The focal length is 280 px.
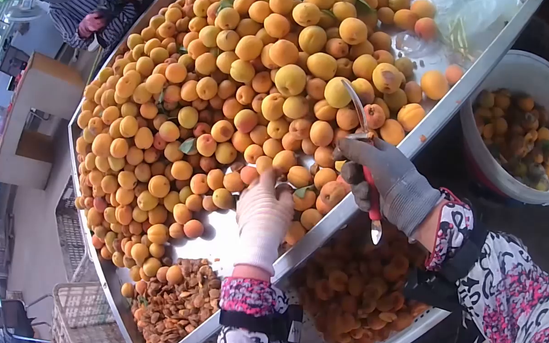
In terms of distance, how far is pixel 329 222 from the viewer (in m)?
0.39

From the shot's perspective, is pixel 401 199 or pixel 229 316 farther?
pixel 229 316

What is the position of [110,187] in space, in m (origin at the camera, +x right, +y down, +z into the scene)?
(-0.383, 0.030, 0.569)

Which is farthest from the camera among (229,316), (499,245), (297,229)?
(297,229)

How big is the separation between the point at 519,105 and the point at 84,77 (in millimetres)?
3621

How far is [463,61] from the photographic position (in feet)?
1.23

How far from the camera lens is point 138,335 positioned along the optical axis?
0.56 metres

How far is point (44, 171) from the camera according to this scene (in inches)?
84.38

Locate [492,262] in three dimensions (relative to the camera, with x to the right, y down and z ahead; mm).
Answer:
(220, 87, 207)

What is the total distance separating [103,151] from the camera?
52.8cm

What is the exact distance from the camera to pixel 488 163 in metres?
0.38

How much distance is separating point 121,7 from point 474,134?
4.688 feet

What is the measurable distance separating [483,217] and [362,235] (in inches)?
16.07

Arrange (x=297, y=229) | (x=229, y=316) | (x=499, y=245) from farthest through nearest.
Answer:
(x=297, y=229)
(x=229, y=316)
(x=499, y=245)

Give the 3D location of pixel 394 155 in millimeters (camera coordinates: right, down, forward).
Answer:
(129, -19, 282)

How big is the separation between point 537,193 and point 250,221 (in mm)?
500

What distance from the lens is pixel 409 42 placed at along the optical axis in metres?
0.43

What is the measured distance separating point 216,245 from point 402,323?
0.43m

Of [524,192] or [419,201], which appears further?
[524,192]

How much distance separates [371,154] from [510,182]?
312 mm

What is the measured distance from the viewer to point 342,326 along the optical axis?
527 mm

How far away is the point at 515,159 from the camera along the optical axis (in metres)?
0.45
